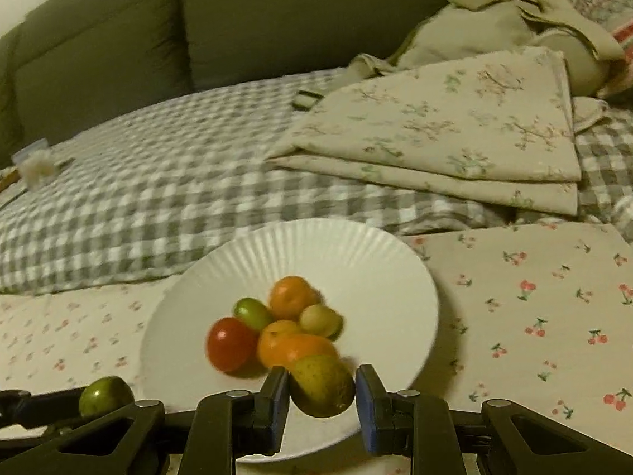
To bring the white plate at x=367, y=273 to the cherry-print cloth at x=552, y=318, is the motion to the right or to the left in the image? Right
quick one: does the red fruit at x=230, y=344 move right or left to get to the white plate at x=367, y=273? Right
Given the yellow-green fruit at x=323, y=389, is the white plate at x=367, y=273 down or up from it in the picture? Up
How does the yellow-green fruit at x=323, y=389 compare with the white plate at x=367, y=273 in distance from the camera? Answer farther or closer. Closer
is a 0.57 inches opening between the fingers too small for the red fruit at x=230, y=344? Write 1 for yes and 0 for no. 1
